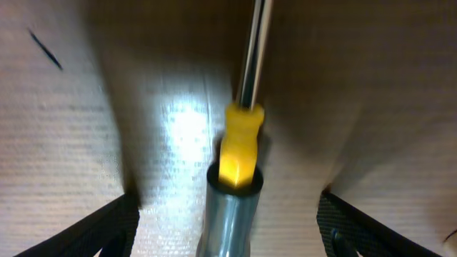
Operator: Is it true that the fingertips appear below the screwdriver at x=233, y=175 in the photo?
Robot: yes
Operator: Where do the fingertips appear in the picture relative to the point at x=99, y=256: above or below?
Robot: above
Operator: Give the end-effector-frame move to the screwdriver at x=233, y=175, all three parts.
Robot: 0.3 centimeters right; 3.0 centimeters up; 1.5 centimeters back
